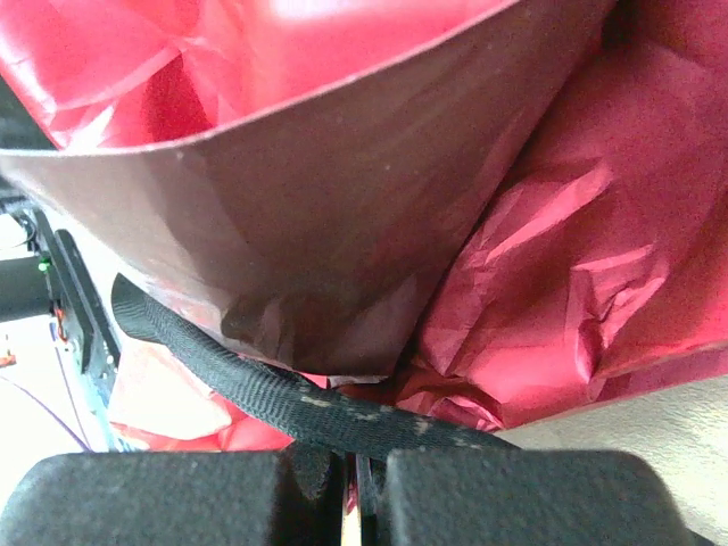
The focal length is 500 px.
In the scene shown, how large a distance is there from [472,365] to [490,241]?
0.072 ft

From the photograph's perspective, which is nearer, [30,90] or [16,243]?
[30,90]

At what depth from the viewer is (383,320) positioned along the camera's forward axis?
87mm

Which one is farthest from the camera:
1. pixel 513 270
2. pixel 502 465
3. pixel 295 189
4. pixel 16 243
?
pixel 16 243

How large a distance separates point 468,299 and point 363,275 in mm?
21

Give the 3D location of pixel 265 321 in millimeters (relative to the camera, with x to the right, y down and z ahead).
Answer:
(-15, 8, 77)

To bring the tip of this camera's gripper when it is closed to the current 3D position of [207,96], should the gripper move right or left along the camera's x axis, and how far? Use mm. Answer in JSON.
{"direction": "left", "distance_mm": 22}

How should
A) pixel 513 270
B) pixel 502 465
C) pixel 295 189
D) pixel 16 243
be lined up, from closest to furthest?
pixel 502 465 → pixel 295 189 → pixel 513 270 → pixel 16 243

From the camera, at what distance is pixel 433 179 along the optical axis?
0.07 metres

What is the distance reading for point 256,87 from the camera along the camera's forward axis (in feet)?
0.25

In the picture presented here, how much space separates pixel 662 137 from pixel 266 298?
0.220 feet

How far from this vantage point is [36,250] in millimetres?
521

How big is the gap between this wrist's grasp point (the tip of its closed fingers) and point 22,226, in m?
0.59

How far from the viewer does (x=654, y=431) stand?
10.8cm

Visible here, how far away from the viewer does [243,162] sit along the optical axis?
5.8 cm

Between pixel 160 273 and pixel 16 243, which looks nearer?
pixel 160 273

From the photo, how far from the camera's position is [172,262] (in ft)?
0.22

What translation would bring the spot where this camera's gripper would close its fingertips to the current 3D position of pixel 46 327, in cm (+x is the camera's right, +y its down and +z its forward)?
(-39.2, 3.0, 45.8)

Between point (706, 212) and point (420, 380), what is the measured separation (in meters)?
0.05

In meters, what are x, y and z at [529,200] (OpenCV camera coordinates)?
(0.028, -0.012, 0.083)

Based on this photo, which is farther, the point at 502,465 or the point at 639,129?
the point at 639,129

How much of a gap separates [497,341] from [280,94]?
0.177 ft

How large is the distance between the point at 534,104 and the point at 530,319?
3.4cm

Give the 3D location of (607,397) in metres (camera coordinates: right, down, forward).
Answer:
(0.041, 0.021, 0.083)

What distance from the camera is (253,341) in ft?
0.26

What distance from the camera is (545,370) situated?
8.1cm

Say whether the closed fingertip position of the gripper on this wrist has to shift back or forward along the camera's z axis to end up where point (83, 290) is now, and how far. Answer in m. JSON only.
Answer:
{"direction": "forward", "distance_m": 0.306}
